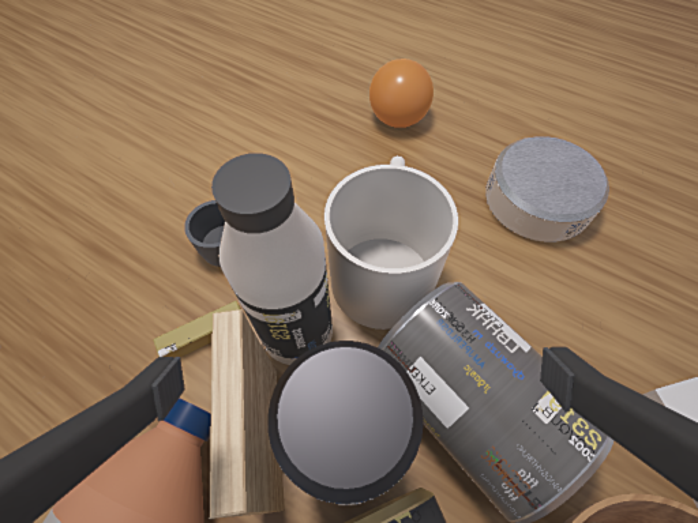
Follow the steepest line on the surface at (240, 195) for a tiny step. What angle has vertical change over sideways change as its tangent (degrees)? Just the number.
0
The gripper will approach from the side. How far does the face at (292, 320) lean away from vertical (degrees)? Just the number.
0
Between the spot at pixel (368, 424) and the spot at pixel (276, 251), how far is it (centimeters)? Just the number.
7.8
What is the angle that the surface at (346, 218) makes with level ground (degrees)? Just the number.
90
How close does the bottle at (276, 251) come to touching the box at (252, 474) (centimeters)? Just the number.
0.7
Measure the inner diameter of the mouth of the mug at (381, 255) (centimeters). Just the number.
7.1
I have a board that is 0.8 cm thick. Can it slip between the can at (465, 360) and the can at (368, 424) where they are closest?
yes
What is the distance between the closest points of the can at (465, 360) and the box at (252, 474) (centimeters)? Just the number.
6.1
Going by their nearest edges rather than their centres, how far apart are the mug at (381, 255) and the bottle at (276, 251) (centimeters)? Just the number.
0.9
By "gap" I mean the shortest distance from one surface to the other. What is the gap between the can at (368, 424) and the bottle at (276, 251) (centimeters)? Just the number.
3.6
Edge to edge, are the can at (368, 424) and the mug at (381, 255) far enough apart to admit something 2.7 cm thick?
yes
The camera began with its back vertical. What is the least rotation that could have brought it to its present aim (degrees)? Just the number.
60
